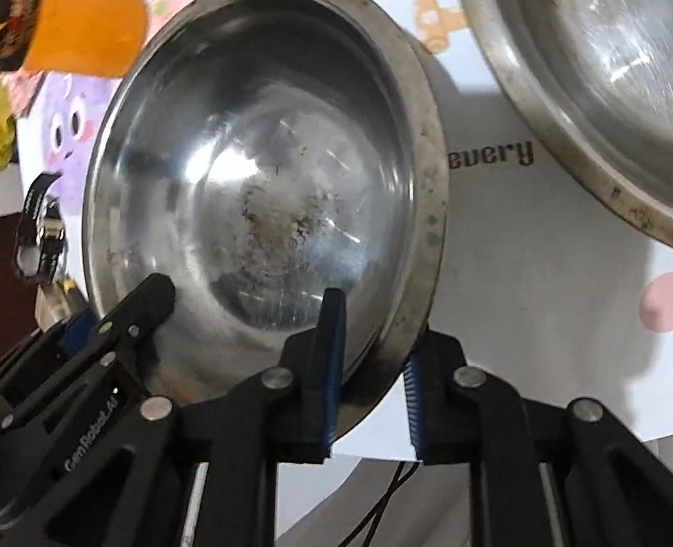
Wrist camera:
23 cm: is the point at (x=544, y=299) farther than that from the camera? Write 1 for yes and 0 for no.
0
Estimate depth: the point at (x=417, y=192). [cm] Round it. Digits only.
9
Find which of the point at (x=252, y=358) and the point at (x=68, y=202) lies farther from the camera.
point at (x=68, y=202)
